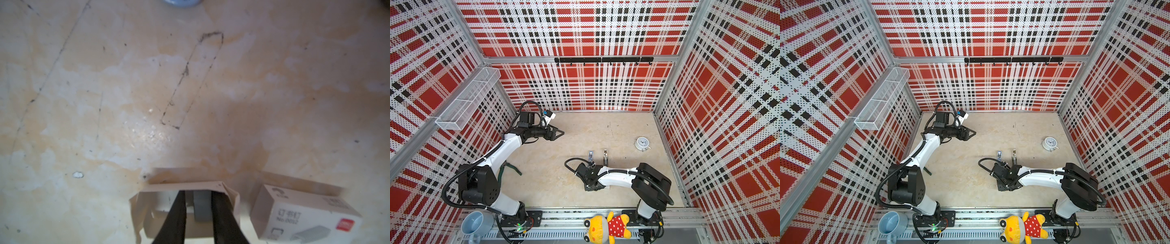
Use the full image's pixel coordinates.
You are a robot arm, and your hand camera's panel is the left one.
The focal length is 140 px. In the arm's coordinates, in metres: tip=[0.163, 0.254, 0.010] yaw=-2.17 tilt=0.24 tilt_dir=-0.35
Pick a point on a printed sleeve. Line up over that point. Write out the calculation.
Printed sleeve: at (305, 213)
Where the gripper would land: (196, 197)
Offset right in the picture ≈ 0.065 m
Offset up in the picture ≈ 0.003 m
Picture right, in the arm's axes = (cos(yaw), sin(yaw)) = (cos(-2.17), sin(-2.17)) = (-0.564, -0.826)
Picture up, in the arm's axes = (-sin(yaw), cos(yaw)) = (0.826, -0.564)
Move = offset right · picture right + offset up · picture up = 0.065 · (-0.564, -0.826) + 0.003 · (0.826, -0.564) = (-0.034, -0.055) m
Target = tip + move = (0.163, 0.254) + (-0.034, -0.055) = (0.129, 0.199) m
Distance to move = √((-0.034)² + (-0.055)²) = 0.065 m
Already lined up (within 0.02 m)? 0.065 ≥ 0.02, so no
